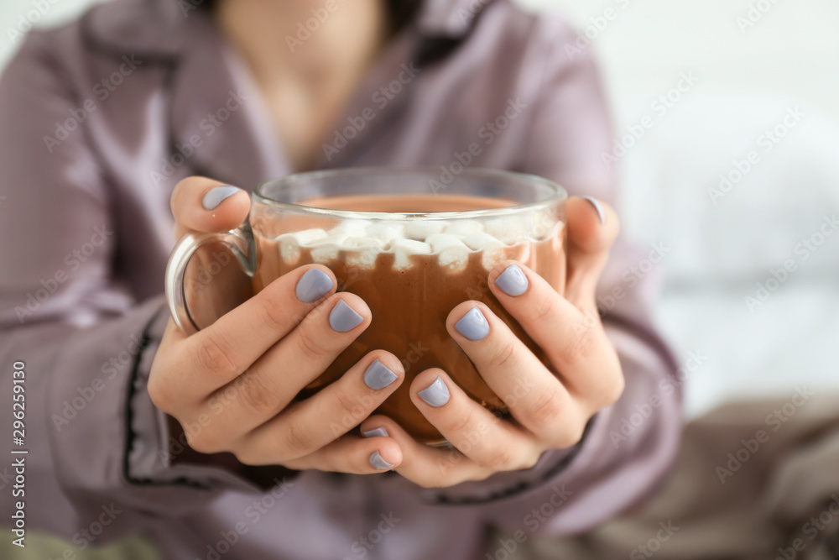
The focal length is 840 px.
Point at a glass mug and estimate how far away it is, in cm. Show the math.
Position in the image: (388, 262)
Opposite edges: (169, 265), (562, 259)
Size in pixels = sqrt((562 - 169)^2 + (265 - 259)^2) = 393 px
Physical size: about 12.8 cm
Distance from the camera = focal length * physical size / size in pixels = 840 * 12.8 / 393 = 27.4 cm
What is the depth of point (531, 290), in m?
0.27
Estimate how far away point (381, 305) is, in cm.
26.8
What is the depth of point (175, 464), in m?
0.35
